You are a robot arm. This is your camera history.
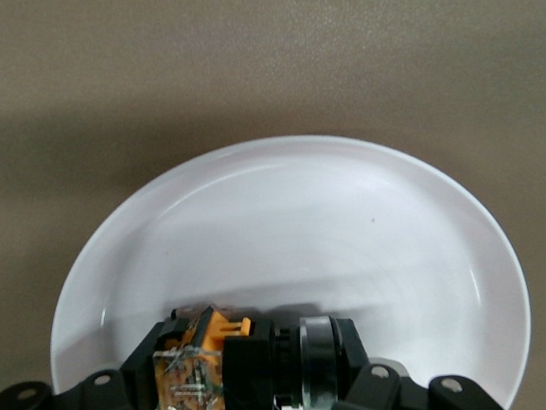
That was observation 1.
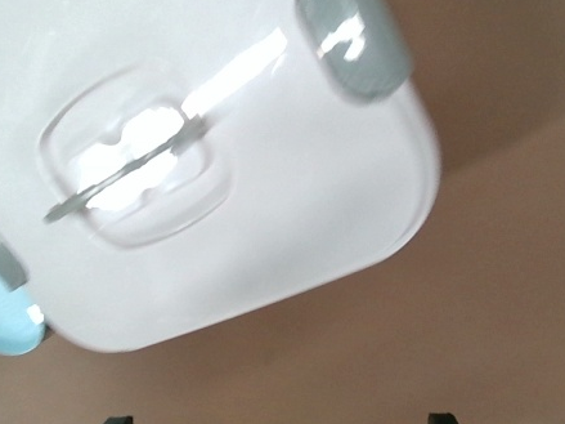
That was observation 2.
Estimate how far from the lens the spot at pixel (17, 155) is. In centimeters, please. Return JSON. {"estimate_cm": 33.7}
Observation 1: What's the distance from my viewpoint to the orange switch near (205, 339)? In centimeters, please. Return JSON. {"estimate_cm": 13.3}
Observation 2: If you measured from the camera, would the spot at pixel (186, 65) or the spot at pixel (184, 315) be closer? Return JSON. {"estimate": "spot at pixel (186, 65)"}
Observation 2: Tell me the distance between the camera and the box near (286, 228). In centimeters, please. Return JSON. {"estimate_cm": 30.1}
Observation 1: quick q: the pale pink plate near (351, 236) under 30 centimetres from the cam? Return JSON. {"estimate": true}
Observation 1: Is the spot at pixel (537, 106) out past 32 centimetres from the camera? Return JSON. {"estimate": false}
